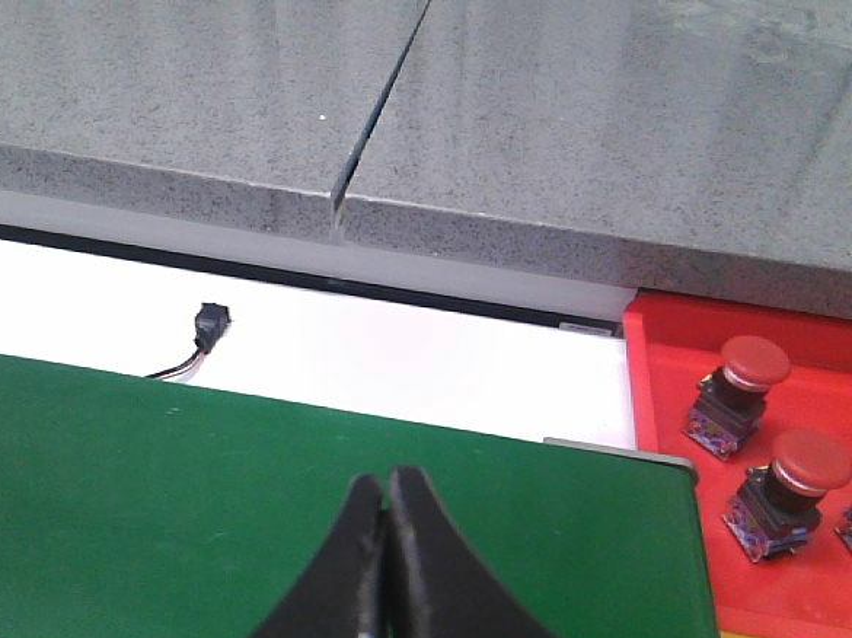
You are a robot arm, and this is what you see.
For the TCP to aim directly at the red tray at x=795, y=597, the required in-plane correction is 22 cm right and 20 cm down.
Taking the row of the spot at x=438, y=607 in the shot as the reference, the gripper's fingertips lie above it.
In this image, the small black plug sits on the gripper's left.
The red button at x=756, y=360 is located 37 cm from the end effector's fingertips.
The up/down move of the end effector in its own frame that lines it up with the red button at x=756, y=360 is 9 cm down.
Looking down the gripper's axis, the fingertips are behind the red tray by 22 cm.
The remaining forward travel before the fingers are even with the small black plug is 39 cm.
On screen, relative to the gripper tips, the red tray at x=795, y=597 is lower.
